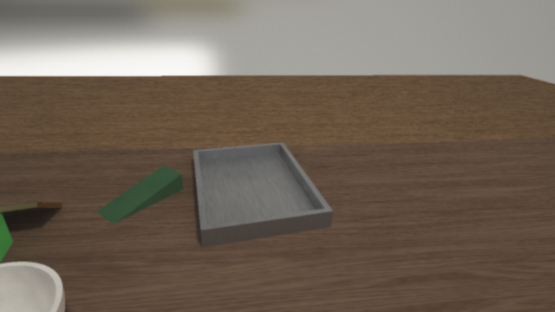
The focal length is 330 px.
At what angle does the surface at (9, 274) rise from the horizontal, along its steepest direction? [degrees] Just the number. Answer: 83
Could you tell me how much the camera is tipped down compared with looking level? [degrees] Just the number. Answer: 25
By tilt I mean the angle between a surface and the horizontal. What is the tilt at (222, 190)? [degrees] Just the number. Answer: 0
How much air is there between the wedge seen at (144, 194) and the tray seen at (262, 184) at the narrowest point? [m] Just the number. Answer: 0.019
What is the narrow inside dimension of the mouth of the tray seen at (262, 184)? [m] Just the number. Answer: 0.144
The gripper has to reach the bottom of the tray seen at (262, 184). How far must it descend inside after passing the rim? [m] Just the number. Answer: 0.017
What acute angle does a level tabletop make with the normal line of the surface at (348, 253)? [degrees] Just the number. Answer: 90
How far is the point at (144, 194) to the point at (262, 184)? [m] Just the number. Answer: 0.166
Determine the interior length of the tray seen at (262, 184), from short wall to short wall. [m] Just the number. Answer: 0.209
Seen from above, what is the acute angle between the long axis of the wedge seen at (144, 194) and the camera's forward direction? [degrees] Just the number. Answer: 36
